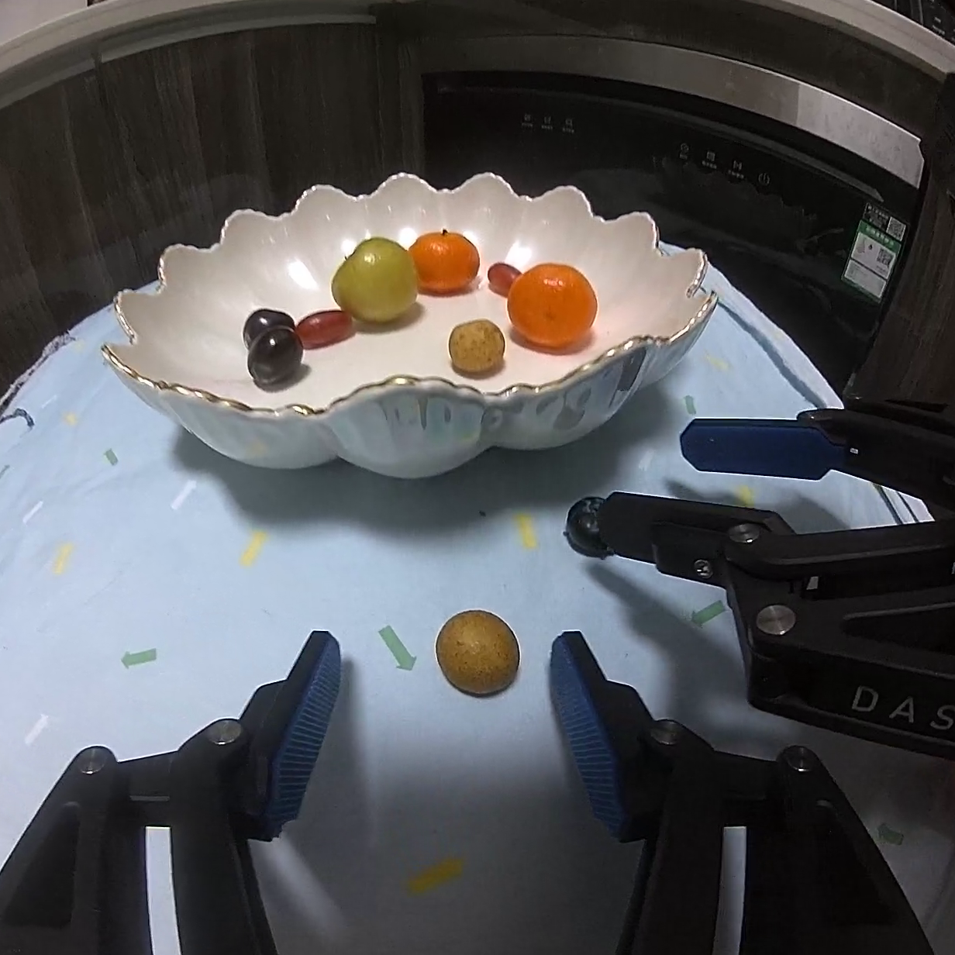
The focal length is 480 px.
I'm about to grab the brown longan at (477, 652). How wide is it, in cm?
Something like 2.2 cm.
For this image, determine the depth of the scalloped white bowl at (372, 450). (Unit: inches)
The scalloped white bowl at (372, 450) sits about 5.1 in away.
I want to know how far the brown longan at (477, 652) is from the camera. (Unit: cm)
About 11.9 cm.
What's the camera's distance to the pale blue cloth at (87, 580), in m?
Maybe 0.153 m.
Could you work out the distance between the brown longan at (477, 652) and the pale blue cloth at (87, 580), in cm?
Estimated: 15.6 cm.
